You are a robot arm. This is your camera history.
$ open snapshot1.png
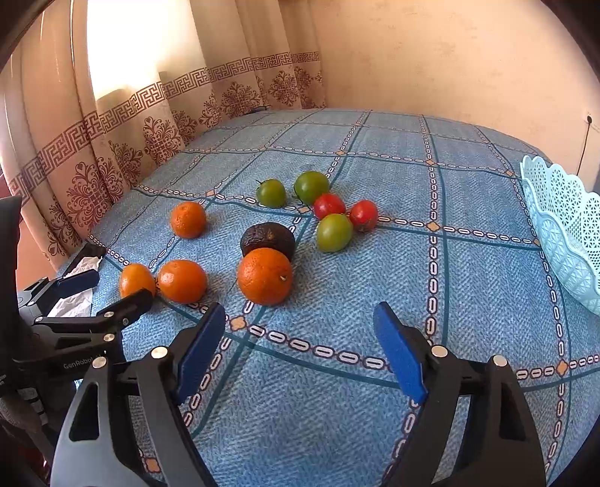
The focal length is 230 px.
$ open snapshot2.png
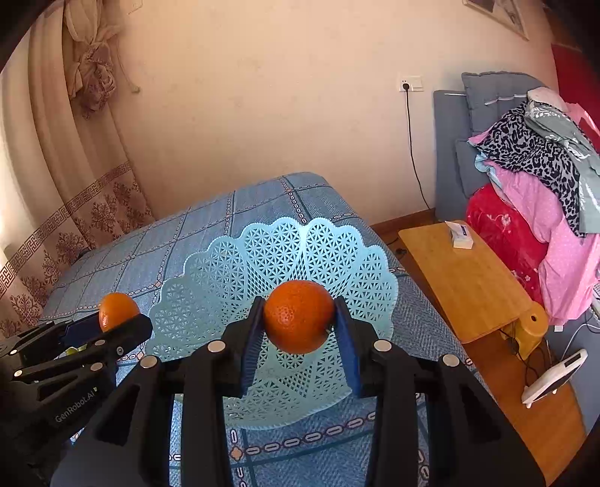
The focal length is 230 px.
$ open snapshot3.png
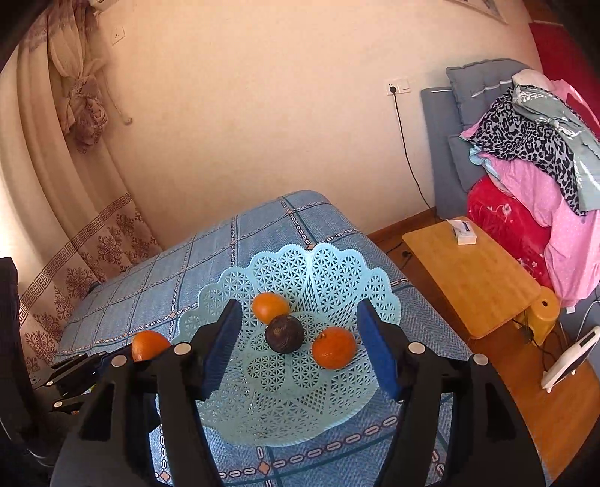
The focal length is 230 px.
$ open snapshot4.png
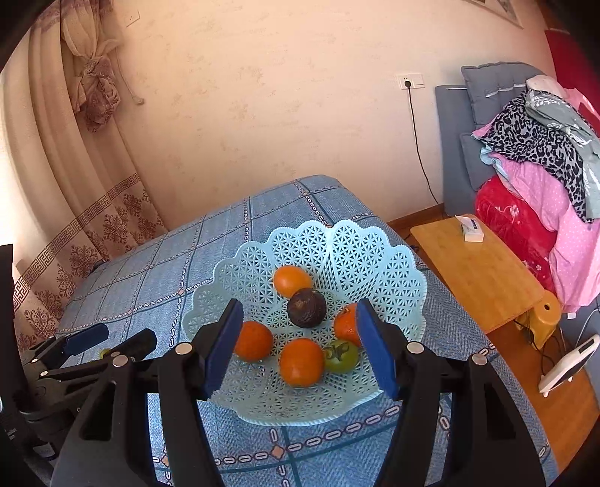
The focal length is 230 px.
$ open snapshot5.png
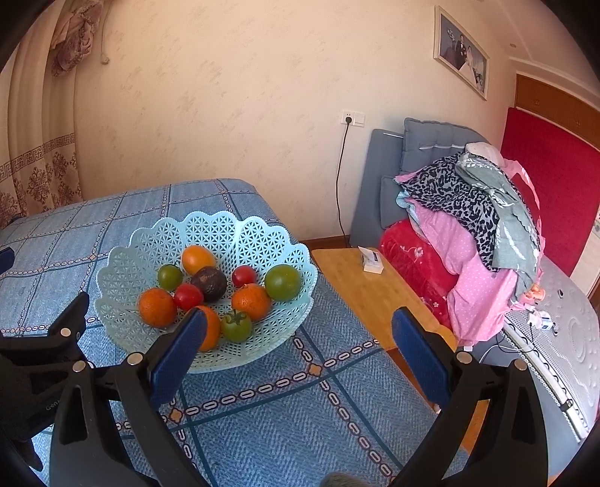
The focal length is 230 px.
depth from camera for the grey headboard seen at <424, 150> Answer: about 119.1 cm
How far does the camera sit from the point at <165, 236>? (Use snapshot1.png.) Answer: about 23.5 cm
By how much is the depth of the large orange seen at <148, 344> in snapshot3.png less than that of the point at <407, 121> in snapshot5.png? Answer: 98.7 cm
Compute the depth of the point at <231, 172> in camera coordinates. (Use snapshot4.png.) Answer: about 107.8 cm
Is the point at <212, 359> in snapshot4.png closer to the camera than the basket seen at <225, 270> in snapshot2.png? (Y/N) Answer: Y
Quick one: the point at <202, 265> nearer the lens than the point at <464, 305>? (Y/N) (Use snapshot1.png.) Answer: N
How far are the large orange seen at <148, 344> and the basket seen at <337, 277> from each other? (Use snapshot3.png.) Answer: about 19.3 cm
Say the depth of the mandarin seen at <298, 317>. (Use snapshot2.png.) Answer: about 9.9 cm
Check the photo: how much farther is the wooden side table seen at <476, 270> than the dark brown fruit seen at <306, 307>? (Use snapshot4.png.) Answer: about 45.8 cm
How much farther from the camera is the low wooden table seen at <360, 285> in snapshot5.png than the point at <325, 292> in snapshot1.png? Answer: 78.6 cm
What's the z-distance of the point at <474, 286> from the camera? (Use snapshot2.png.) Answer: about 63.6 cm
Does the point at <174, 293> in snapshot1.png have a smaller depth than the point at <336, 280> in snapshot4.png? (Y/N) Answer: Y
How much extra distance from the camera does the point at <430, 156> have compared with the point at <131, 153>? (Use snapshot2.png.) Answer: about 26.6 cm
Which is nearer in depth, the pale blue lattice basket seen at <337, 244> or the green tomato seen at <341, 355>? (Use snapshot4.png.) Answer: the green tomato
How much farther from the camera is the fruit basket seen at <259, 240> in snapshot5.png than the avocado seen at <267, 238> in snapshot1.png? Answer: 11.8 cm
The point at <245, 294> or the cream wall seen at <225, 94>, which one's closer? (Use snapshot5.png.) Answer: the point at <245, 294>
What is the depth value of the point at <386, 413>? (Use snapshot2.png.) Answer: about 4.5 cm
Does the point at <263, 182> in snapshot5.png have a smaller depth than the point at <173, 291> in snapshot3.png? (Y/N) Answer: N
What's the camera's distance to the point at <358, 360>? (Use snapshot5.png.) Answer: about 19.1 cm
